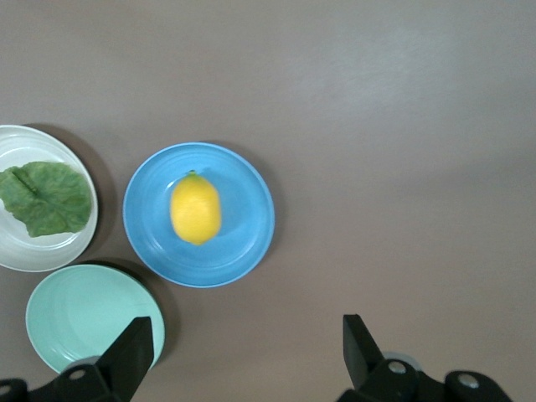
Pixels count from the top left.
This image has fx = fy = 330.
the lemon at pixel 194,205 span across = 6.0 centimetres
true width of the blue plate at pixel 216,263 = 19.9 centimetres
the lemon at pixel 194,205 camera distance = 38.2 centimetres
